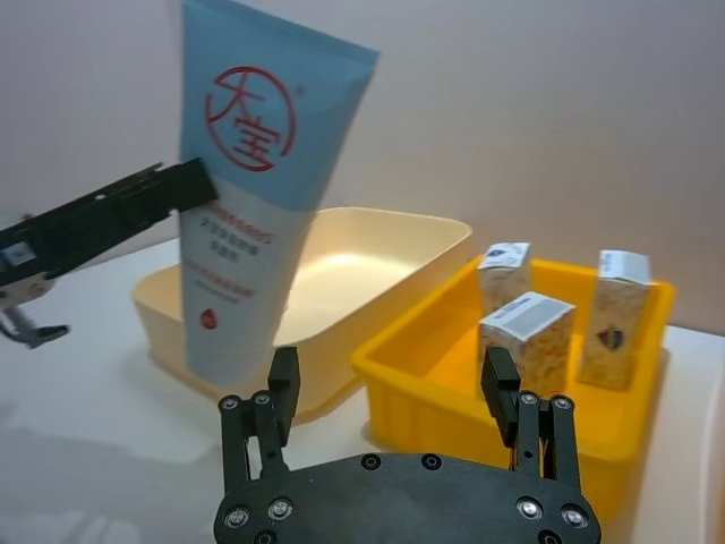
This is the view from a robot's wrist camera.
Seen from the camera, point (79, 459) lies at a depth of 349 mm.
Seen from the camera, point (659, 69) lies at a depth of 388 mm.
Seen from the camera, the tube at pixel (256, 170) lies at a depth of 180 mm.
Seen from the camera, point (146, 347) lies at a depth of 485 mm.
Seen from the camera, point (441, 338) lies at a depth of 414 mm.
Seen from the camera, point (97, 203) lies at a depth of 178 mm.
